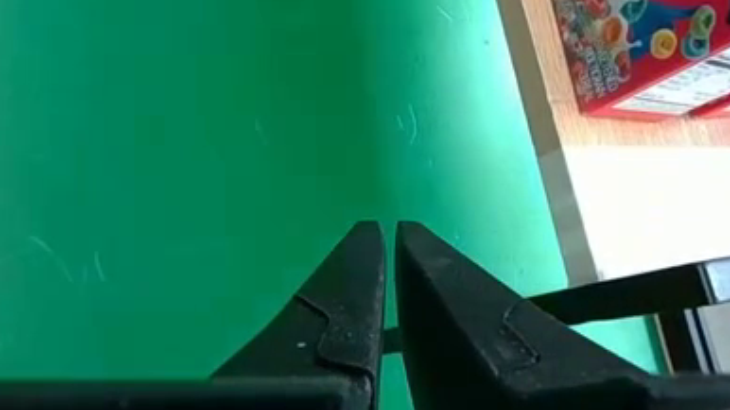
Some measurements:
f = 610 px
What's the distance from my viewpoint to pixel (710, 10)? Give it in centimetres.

approximately 16.8 centimetres

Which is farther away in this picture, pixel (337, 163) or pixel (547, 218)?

pixel (547, 218)

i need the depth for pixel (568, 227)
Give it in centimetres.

approximately 19.7 centimetres

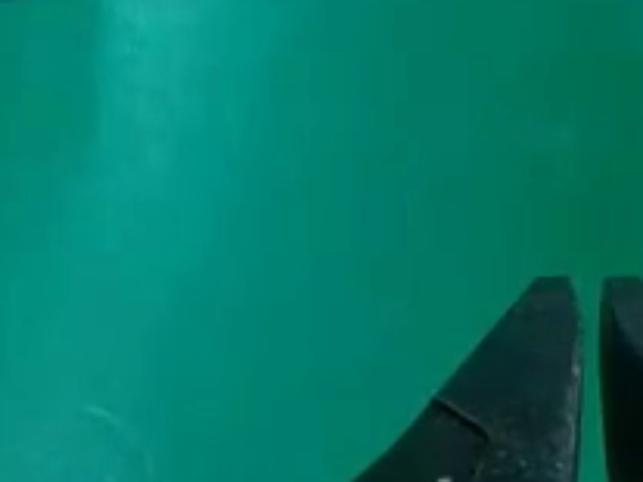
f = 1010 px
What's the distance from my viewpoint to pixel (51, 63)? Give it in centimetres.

approximately 35.8 centimetres

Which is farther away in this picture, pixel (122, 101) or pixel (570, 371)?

pixel (122, 101)

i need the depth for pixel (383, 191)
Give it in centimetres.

approximately 35.1 centimetres

